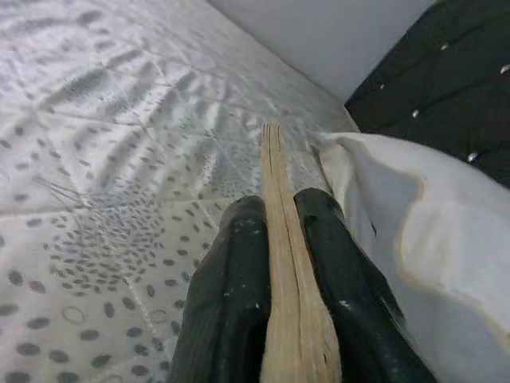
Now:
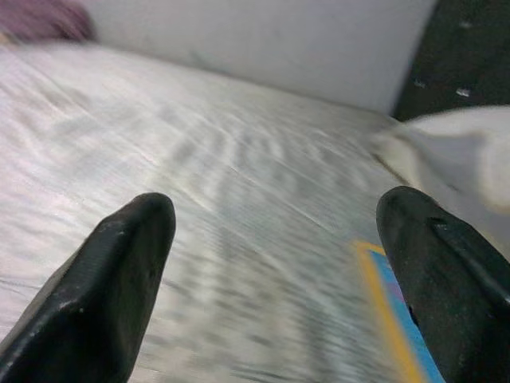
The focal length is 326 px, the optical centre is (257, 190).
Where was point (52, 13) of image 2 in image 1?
out of view
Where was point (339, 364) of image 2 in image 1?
out of view
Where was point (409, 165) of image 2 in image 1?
[342, 178]
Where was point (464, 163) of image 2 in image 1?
[393, 207]
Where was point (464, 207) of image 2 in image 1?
[374, 251]
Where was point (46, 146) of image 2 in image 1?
out of view
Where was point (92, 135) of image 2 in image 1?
out of view
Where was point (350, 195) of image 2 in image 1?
hidden
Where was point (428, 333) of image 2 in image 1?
on the gripper
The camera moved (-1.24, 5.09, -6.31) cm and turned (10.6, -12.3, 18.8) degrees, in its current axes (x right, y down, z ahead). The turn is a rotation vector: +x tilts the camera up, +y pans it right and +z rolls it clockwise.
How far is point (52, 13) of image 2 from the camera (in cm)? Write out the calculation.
Match in image 1: out of view, so can't triangulate
Depth by eye ~ 113.2 cm
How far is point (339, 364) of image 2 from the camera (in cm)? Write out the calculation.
Match in image 1: out of view, so can't triangulate
Depth by eye ~ 17.3 cm
